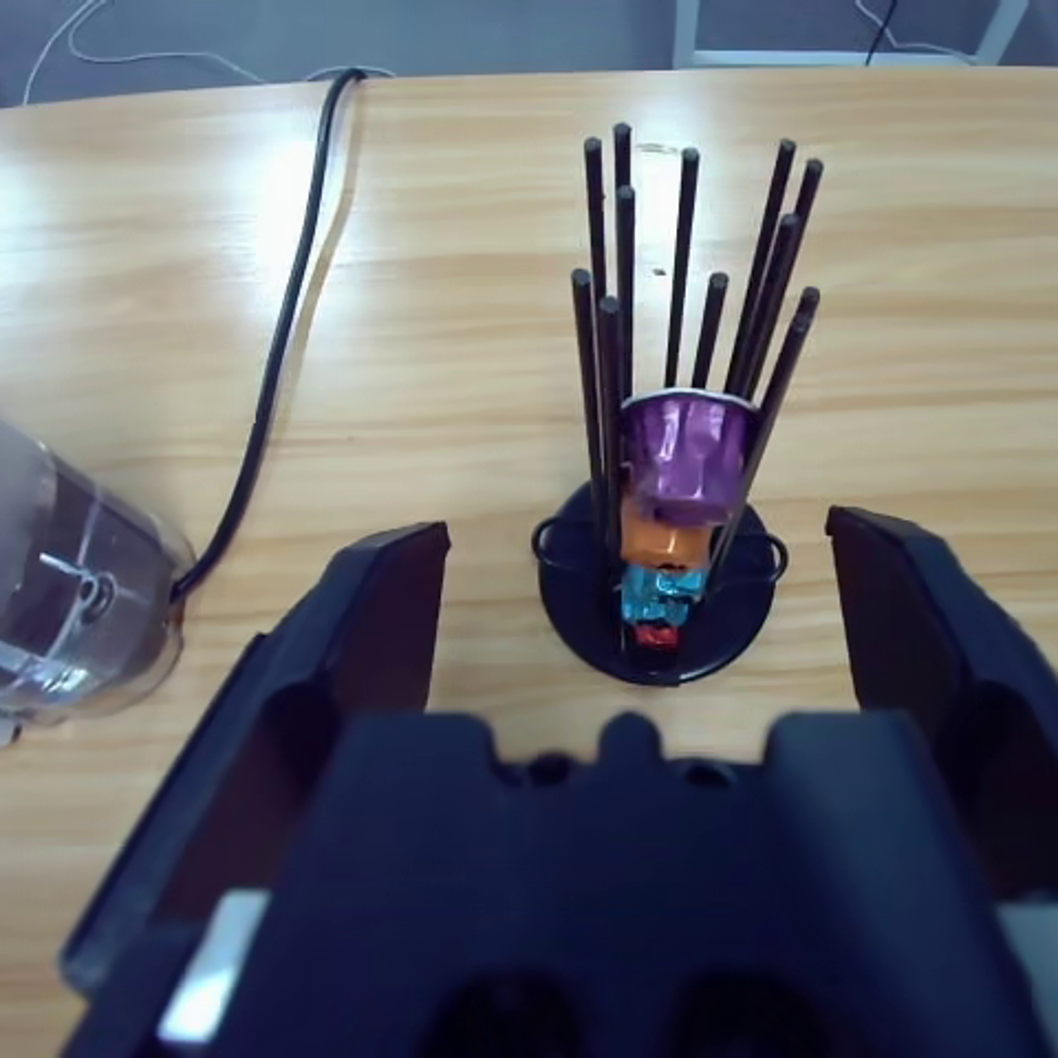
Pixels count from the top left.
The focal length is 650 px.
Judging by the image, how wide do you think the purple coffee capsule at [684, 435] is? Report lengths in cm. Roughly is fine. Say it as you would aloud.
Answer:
Three centimetres
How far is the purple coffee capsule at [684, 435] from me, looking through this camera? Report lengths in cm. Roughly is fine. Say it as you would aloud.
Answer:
Fifteen centimetres
